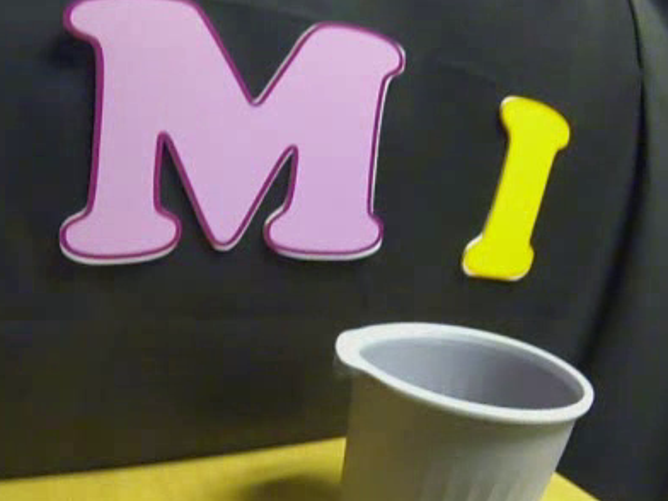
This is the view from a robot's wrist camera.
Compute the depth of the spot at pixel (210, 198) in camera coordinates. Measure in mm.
The camera sees the spot at pixel (210, 198) at a depth of 537 mm.

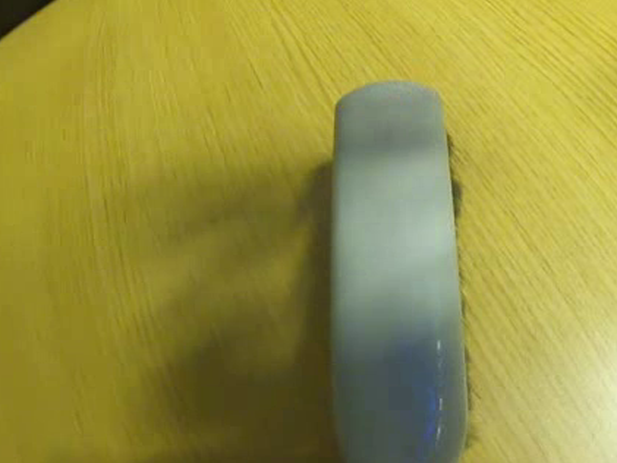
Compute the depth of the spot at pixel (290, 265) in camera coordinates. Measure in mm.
The camera sees the spot at pixel (290, 265) at a depth of 210 mm.

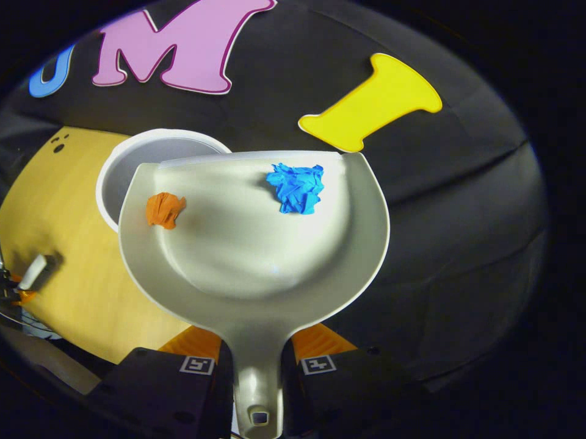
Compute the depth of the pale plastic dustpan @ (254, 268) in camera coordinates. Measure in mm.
The camera sees the pale plastic dustpan @ (254, 268) at a depth of 152 mm.

